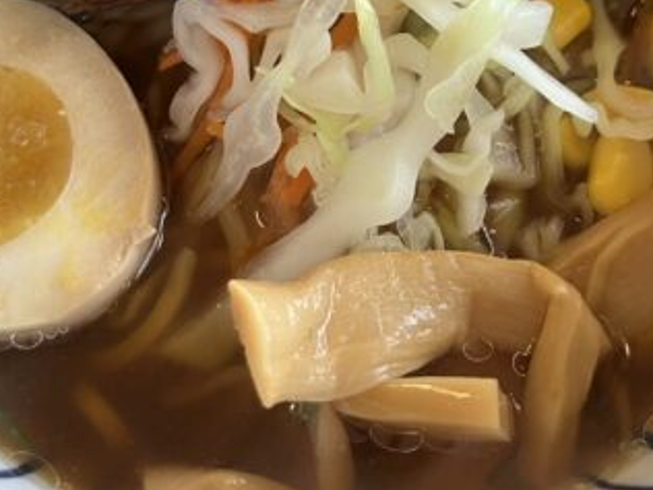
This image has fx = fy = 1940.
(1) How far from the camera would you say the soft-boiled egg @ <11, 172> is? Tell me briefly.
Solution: Roughly 0.288 m.
